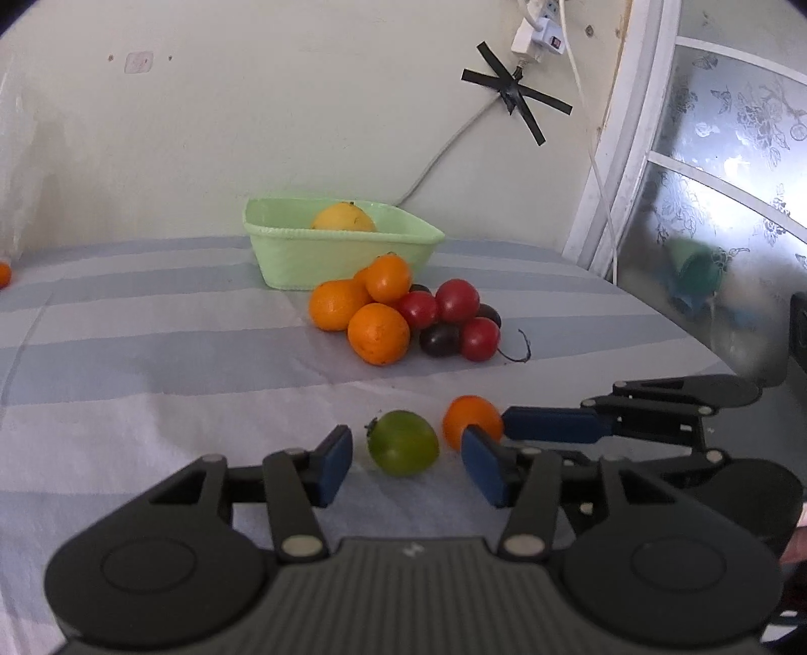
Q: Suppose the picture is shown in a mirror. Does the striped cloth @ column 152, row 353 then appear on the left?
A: no
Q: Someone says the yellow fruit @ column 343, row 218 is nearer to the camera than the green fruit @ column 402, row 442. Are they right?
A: no
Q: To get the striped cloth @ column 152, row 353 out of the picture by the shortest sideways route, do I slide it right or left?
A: left
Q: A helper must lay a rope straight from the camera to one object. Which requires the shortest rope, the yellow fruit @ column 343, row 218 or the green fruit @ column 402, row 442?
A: the green fruit
